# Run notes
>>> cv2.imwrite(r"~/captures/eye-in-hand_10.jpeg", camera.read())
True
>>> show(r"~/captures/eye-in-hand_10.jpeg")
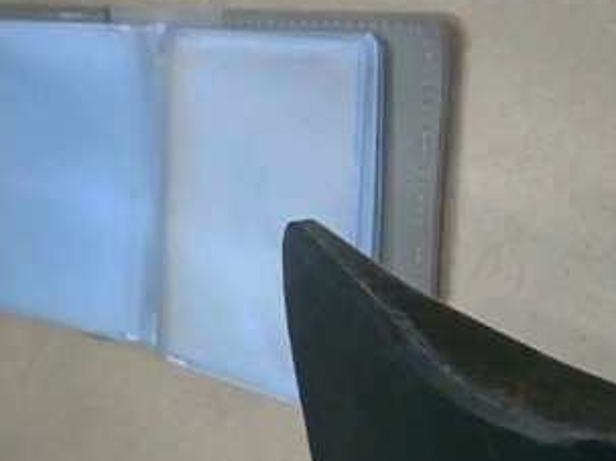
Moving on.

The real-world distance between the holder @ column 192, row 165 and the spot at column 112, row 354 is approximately 3.2 inches.
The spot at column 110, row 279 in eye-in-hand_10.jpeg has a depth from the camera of 10.2 inches.
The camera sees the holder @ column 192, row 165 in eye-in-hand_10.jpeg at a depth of 9.3 inches.
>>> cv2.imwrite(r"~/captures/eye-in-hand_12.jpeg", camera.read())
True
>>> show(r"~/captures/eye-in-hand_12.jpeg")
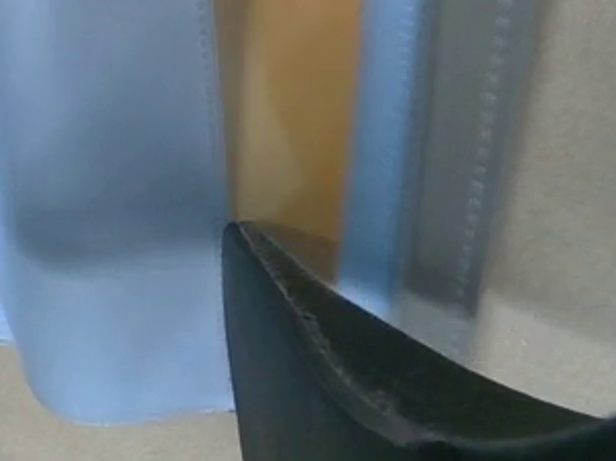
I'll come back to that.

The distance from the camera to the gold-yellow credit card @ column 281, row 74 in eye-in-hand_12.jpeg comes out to 5.6 inches.
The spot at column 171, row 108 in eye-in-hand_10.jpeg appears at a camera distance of 9.2 inches.
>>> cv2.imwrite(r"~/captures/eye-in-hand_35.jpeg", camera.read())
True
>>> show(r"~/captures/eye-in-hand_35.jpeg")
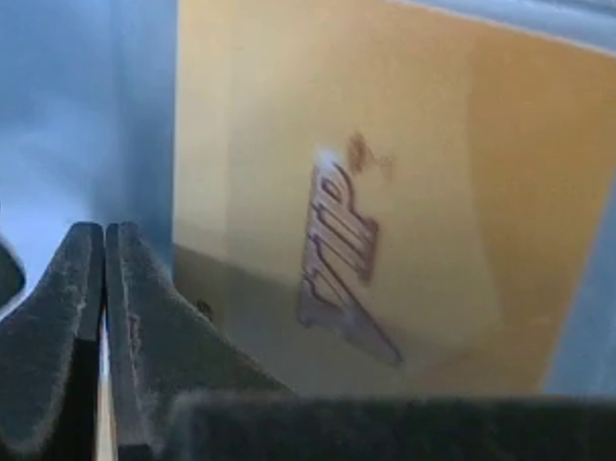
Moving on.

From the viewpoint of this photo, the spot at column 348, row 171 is 4.7 inches away.
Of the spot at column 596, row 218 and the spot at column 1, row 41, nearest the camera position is the spot at column 596, row 218.
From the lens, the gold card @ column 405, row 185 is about 4.6 inches away.
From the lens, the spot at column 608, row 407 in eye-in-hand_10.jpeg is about 3.2 inches away.
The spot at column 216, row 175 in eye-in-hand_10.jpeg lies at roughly 9.1 inches from the camera.
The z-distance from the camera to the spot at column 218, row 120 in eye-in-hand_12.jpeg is 5.7 inches.
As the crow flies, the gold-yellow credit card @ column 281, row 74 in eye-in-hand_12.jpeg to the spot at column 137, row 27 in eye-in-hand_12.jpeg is 1.0 inches.
